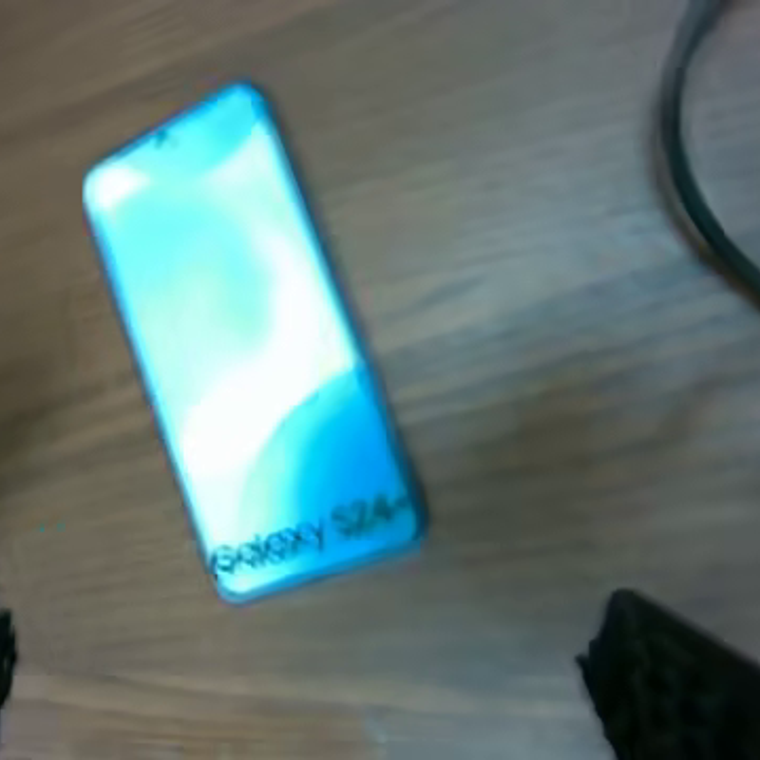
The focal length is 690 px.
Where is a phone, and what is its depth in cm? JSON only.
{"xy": [298, 484], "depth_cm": 21.5}
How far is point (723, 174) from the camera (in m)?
0.182
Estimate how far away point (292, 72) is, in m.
0.224
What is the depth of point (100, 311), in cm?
25.0
